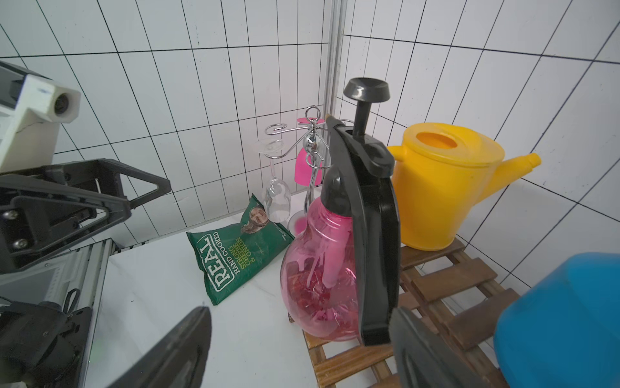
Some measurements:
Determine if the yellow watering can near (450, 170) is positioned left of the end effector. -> no
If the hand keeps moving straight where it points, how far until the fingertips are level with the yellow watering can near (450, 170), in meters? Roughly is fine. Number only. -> 0.14
